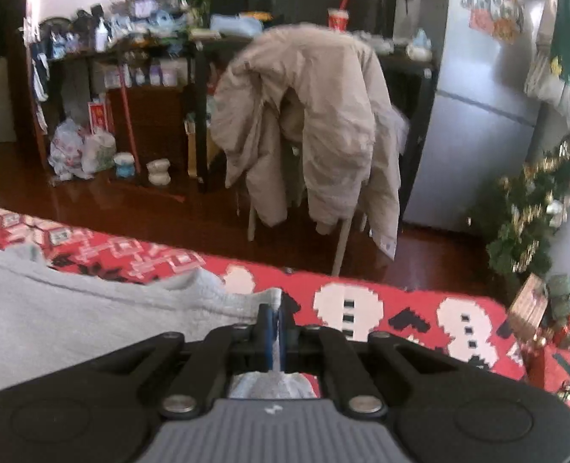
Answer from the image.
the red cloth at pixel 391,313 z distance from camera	0.283m
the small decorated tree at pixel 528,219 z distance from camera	0.858m
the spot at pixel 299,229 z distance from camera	1.261m
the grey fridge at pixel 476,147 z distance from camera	1.071m
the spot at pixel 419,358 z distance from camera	0.073m
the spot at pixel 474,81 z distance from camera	0.936m
